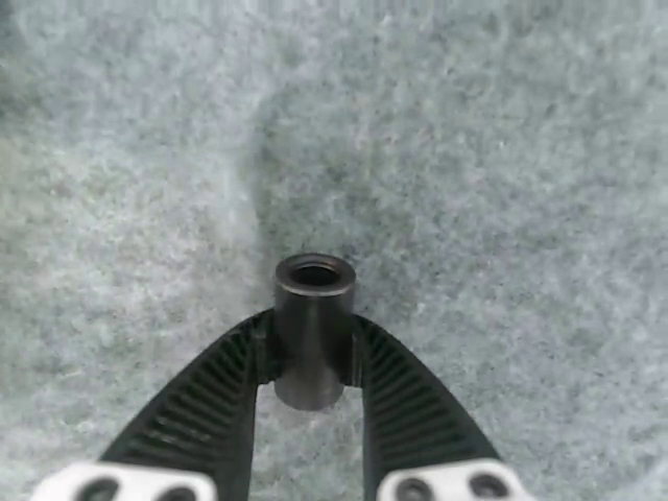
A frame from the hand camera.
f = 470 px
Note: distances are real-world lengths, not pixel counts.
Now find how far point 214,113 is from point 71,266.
approx. 2.3 inches
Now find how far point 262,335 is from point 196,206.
approx. 1.5 inches
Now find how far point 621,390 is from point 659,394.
approx. 0.4 inches
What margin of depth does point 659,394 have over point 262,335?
approx. 1.0 inches
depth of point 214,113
approx. 4.6 inches
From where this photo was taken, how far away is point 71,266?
approx. 5.1 inches
